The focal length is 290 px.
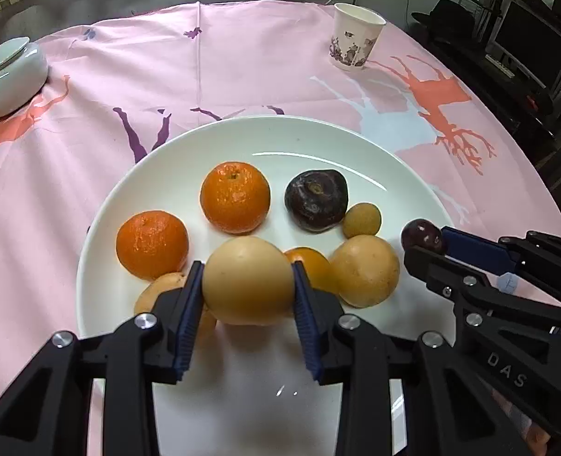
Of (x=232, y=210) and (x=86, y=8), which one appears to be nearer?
(x=232, y=210)

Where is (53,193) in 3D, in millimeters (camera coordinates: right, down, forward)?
(-195, -25, 188)

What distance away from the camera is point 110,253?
0.155 metres

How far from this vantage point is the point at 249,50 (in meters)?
0.337

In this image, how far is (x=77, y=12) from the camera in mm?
578

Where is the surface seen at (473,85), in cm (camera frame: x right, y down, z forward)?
(72.2, -47.7, 76.0)

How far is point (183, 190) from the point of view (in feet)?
0.646

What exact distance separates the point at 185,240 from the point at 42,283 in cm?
12.4

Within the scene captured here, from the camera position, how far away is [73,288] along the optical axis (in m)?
0.158

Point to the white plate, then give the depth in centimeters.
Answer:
[117,225], 16.2 centimeters

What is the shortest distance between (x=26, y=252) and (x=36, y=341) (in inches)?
2.95

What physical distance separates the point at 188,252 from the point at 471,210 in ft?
0.857

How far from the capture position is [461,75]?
2.602ft

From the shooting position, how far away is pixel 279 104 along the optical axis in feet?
0.926

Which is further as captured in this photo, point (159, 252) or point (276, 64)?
point (276, 64)

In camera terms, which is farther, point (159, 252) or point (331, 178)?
point (331, 178)

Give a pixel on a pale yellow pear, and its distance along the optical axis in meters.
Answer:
(248, 280), 0.099 meters

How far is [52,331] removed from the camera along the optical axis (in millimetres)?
140

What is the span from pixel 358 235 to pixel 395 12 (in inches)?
49.79
